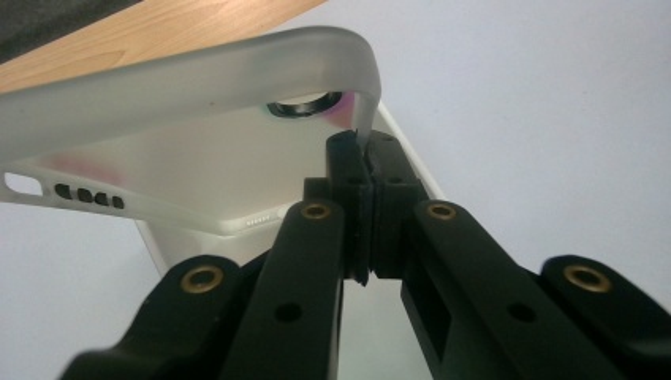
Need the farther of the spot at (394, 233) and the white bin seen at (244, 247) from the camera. That's the white bin seen at (244, 247).
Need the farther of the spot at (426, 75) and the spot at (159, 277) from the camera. That's the spot at (426, 75).
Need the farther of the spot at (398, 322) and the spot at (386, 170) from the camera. That's the spot at (398, 322).
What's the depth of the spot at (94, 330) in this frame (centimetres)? Roughly 19.3 centimetres from the viewpoint.
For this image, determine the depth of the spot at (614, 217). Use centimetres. Roughly 21.4 centimetres from the viewpoint.
